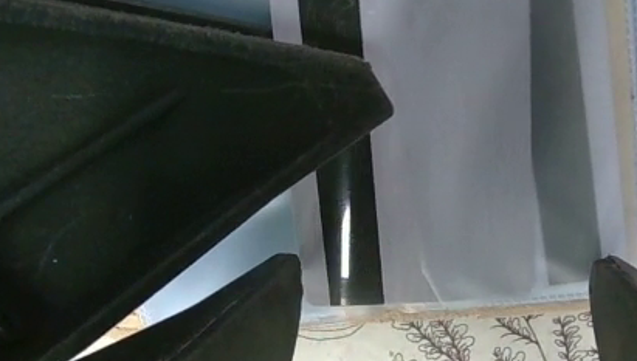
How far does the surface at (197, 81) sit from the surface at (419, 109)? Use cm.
4.9 cm
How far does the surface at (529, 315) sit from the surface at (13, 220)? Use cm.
11.4 cm
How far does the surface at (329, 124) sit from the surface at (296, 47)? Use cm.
1.5 cm
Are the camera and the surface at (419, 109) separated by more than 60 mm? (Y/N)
Y
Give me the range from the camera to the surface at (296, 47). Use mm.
124 mm
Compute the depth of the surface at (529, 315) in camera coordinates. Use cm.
16.3 cm
